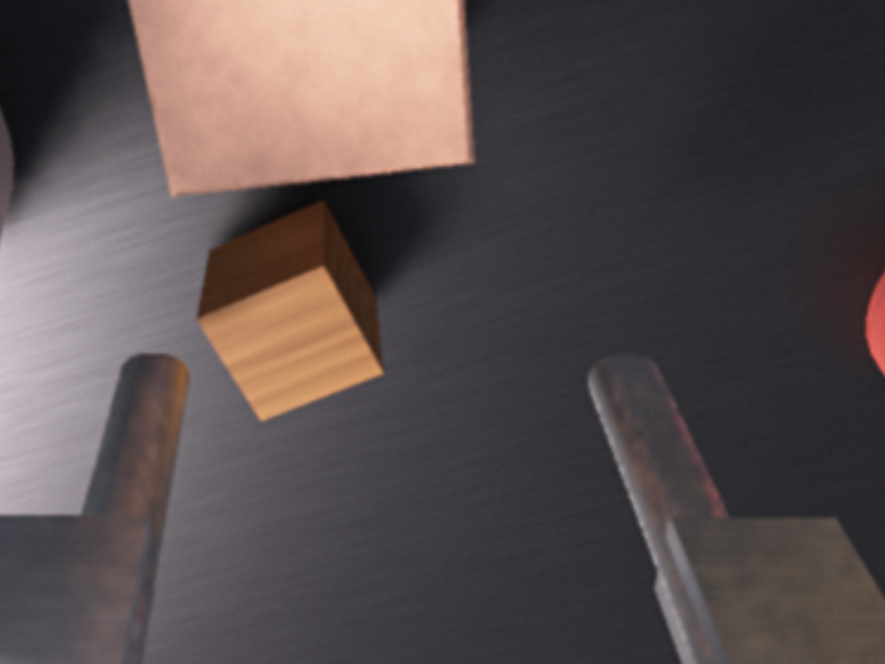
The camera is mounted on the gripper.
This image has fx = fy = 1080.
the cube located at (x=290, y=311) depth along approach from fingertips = 1.0 cm
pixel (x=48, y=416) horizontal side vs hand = Left
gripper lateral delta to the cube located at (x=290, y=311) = Left 1.7 cm
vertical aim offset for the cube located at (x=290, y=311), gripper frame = Up 0.6 cm
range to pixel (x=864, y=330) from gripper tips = 10.4 cm
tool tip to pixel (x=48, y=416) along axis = 3.5 cm
